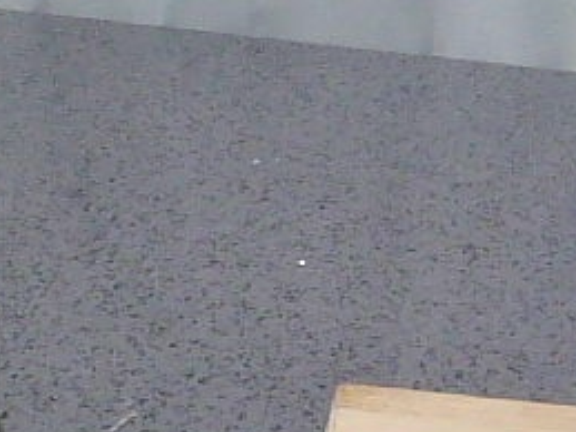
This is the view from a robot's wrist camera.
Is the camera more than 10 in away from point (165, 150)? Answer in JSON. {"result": true}
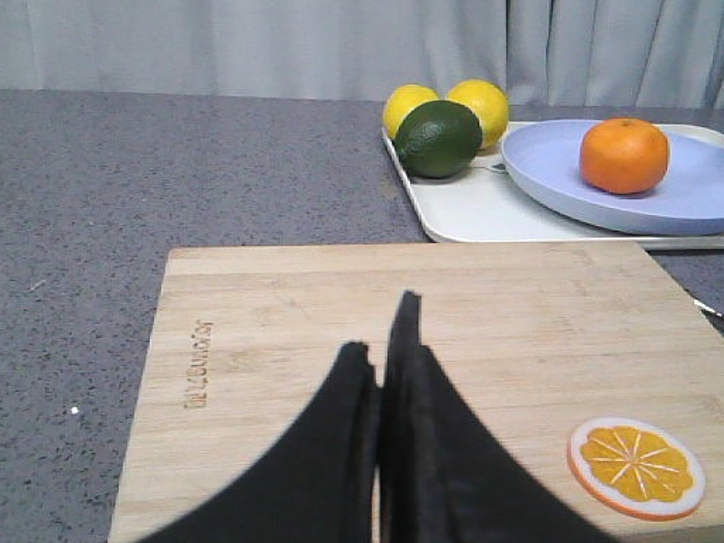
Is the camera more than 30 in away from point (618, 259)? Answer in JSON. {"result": false}
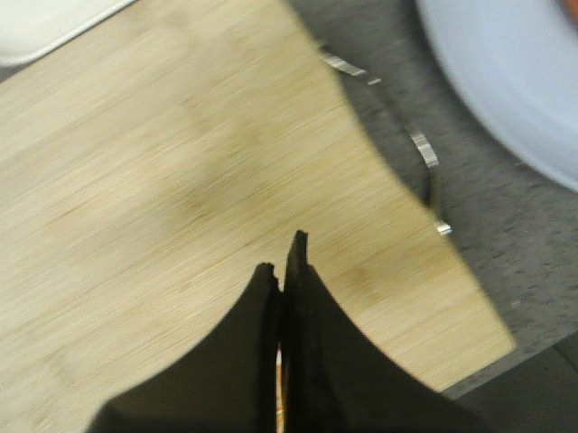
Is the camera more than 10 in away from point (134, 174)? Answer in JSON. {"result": false}
